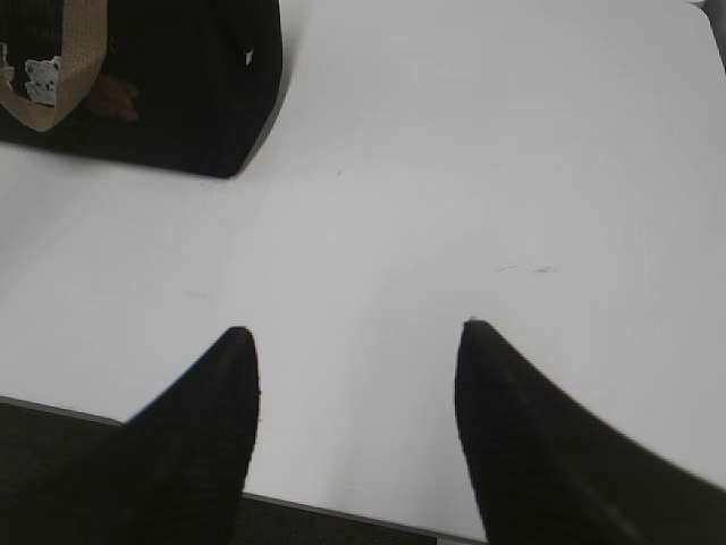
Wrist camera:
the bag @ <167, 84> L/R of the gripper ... left
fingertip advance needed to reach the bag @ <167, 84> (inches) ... 12.9
